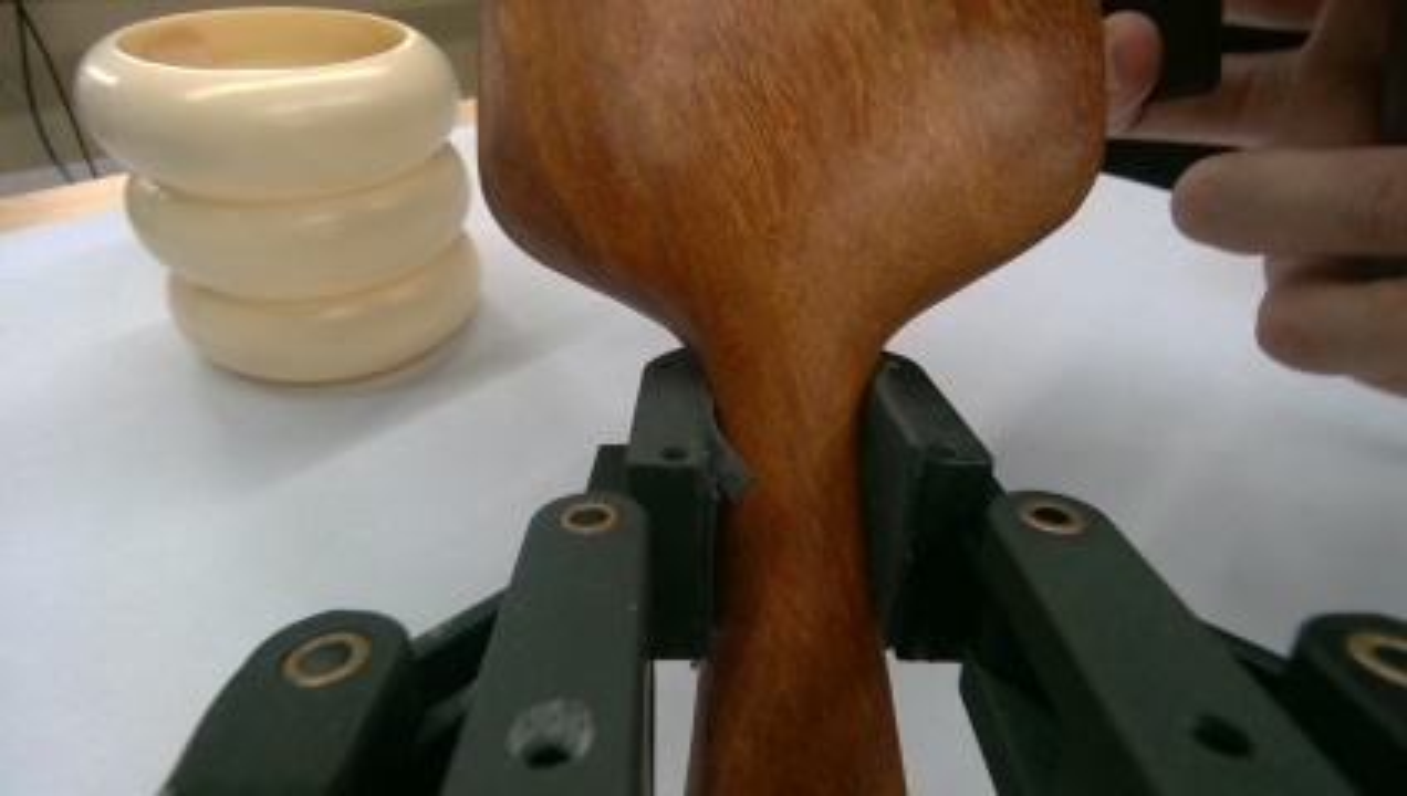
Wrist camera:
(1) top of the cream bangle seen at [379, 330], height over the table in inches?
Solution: 1.2 inches
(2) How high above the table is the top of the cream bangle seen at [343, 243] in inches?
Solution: 2.5 inches
